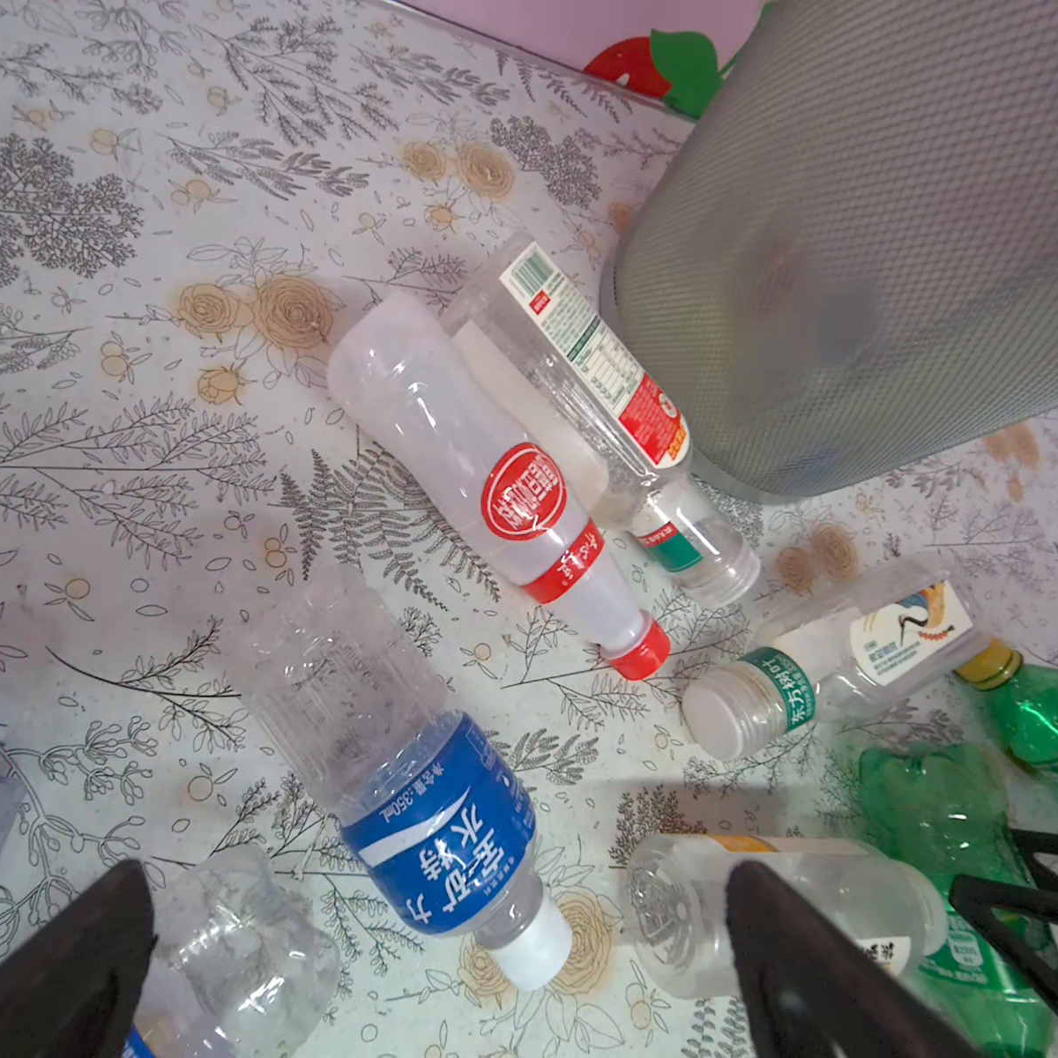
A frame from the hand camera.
Query: Going from the top of the image toward the bottom, which do you get to later: the blue-labelled bottle at (330, 659) or the barcoded bottle at (517, 321)?
Result: The blue-labelled bottle.
Query: A crop window is centered on the barcoded bottle at (517, 321). To re-center it on the blue-labelled bottle at (330, 659), which way should it slide, right or left?
Result: Left.
Query: From the camera's viewpoint, on which side of the blue-labelled bottle at (330, 659) is the barcoded bottle at (517, 321) located: left or right?
Result: Right.
Query: If y counts upward from the bottom of the image, does max(y of the barcoded bottle at (517, 321), y of the blue-labelled bottle at (330, 659)) equal the y of the barcoded bottle at (517, 321)?
Result: Yes.
